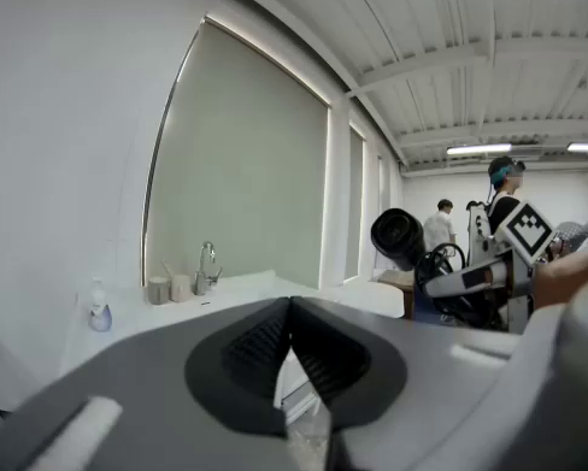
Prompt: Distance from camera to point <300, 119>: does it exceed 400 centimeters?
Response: Nope

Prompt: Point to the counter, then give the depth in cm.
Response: <246, 289>, 92.0 centimeters

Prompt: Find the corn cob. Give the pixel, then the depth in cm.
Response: I'd need a view that shows the corn cob, and this one doesn't.

